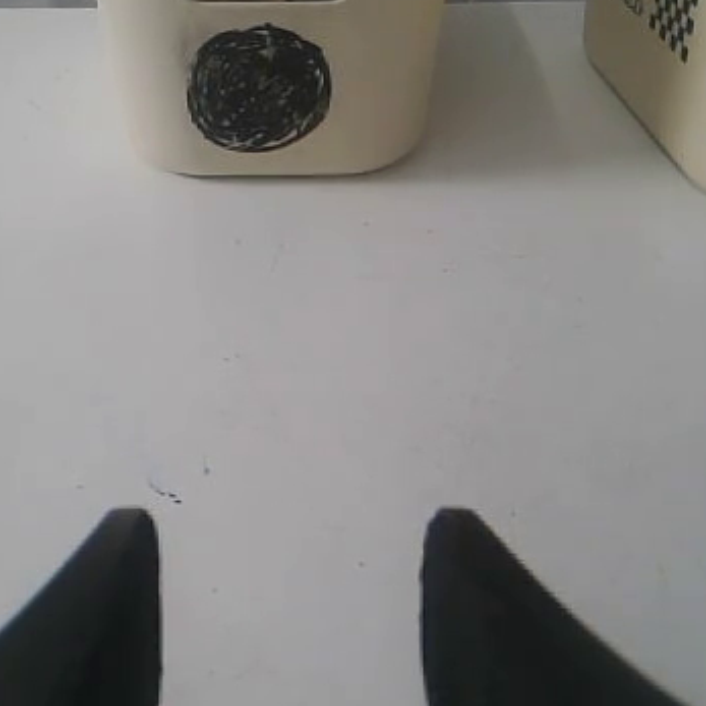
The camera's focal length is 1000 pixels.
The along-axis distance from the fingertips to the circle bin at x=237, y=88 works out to 37 cm.
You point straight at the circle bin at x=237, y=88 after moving 2 cm to the left and 1 cm up.
